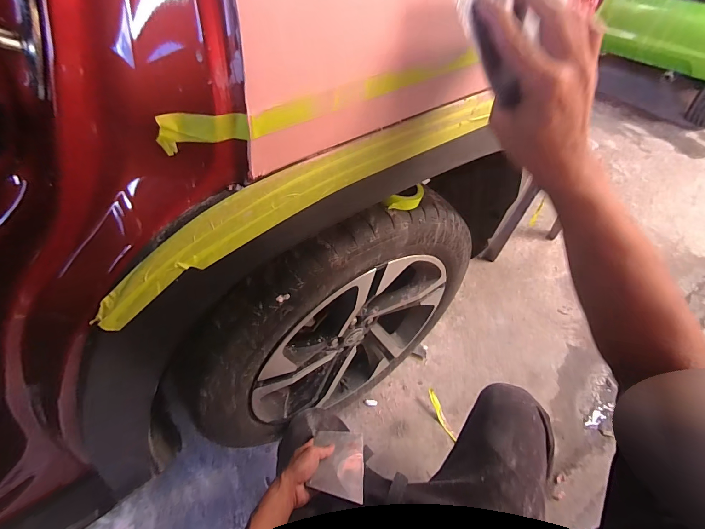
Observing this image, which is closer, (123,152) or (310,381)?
(123,152)

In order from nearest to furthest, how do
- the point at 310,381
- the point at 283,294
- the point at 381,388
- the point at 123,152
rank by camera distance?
the point at 123,152 → the point at 283,294 → the point at 310,381 → the point at 381,388

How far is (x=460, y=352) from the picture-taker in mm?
1115

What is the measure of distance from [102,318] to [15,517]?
1.539 feet

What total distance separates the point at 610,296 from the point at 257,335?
1.339 ft

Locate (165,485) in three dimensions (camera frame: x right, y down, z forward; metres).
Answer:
(-0.446, 0.525, 0.789)

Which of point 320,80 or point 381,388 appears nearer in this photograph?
point 320,80

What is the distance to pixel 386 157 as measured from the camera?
0.346 m

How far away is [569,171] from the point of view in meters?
0.282

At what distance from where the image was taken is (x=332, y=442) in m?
0.651

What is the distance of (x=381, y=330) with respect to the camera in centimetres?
79.5

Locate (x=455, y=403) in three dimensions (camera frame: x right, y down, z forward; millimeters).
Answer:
(310, 420, 1002)

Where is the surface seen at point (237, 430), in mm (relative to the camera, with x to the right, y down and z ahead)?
(-219, 315, 628)

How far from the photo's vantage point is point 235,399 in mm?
541

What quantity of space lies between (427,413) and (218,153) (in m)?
0.941

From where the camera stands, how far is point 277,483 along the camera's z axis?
1.761ft

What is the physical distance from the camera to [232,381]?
49.1 cm

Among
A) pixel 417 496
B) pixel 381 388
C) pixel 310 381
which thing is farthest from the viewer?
pixel 381 388

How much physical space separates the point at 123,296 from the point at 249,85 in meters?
0.193

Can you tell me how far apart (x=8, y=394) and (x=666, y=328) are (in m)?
0.620

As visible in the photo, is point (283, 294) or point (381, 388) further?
point (381, 388)

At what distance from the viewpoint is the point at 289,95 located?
0.243 m

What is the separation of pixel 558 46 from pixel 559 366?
1127 mm
